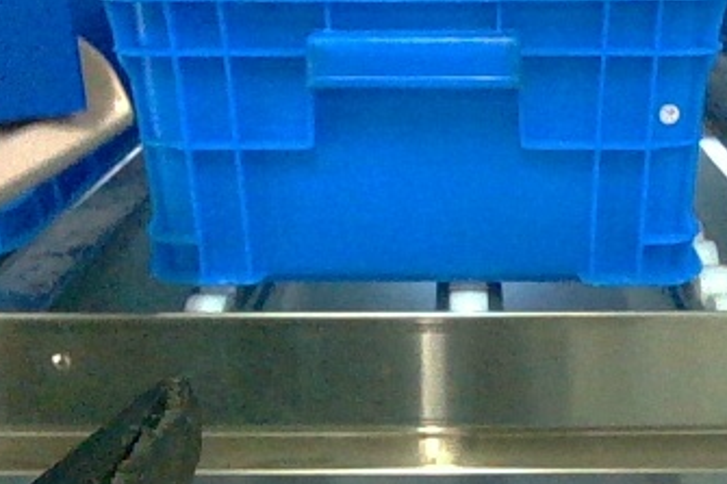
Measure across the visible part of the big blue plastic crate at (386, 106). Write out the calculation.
True span ≈ 29.6 cm
Endpoints: (137, 106), (702, 106)
Span in pixels = 702 - 137 = 565 px
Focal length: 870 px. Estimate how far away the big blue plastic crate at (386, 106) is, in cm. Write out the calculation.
Depth = focal length · true span / span in pixels = 870 · 29.6 / 565 = 45.6 cm
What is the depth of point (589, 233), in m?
0.485
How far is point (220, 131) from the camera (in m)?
0.456
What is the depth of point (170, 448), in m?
0.090
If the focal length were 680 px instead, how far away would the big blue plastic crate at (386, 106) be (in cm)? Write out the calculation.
Depth = focal length · true span / span in pixels = 680 · 29.6 / 565 = 35.6 cm
